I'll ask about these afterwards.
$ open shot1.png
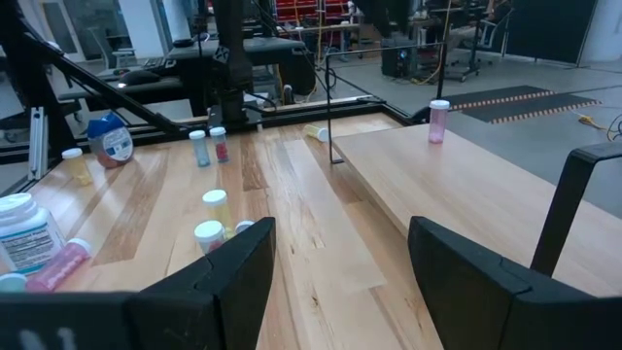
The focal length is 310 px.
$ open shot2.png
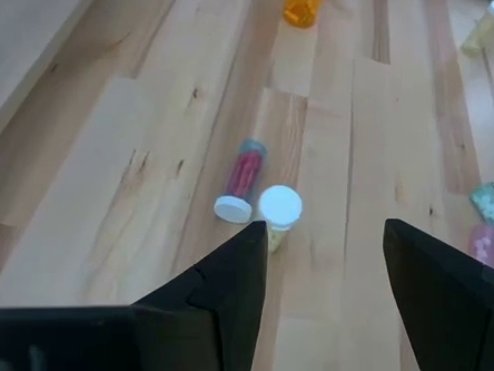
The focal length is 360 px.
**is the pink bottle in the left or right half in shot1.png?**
left

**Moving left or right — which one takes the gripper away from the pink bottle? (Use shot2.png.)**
left

